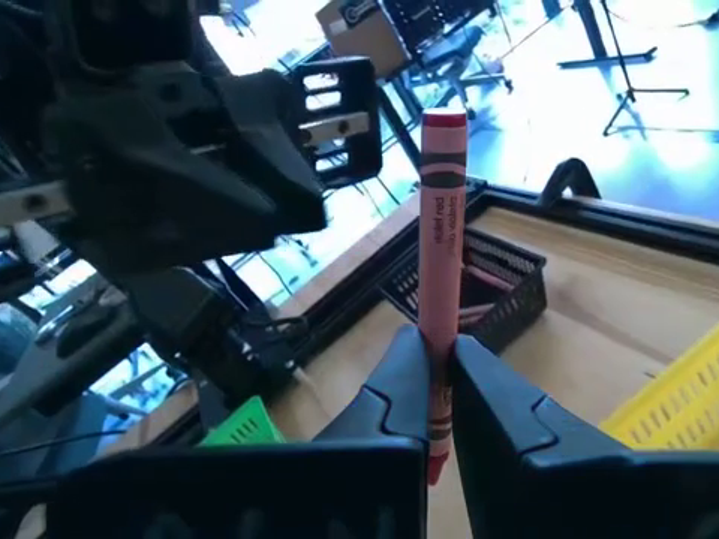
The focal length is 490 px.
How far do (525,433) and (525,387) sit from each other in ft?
0.050

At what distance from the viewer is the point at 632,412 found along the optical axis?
24.7cm

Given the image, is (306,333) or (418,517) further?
(306,333)

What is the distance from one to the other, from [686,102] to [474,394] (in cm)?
254.8

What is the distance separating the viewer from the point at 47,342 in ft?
3.410

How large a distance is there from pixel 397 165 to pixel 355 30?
1.053 m

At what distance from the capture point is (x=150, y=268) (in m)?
0.169

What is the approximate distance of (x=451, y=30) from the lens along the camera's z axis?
2.258m

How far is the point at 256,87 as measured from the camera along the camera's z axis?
17.9 centimetres

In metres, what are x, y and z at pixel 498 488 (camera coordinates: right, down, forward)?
(0.019, 0.031, 0.066)

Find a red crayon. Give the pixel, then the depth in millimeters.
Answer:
(441, 225), 91 millimeters

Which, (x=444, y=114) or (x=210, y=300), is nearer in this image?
(x=444, y=114)

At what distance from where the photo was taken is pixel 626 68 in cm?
259.2

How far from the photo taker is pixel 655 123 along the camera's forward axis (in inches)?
81.09

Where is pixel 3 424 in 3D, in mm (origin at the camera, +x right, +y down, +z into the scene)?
(-599, 262, 870)

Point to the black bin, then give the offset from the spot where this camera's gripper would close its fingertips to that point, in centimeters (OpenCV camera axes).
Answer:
(477, 285), offset (10.2, -0.2, 38.8)

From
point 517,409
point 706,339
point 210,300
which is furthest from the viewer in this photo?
point 210,300

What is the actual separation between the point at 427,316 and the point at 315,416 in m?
0.420

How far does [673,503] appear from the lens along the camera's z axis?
34 mm
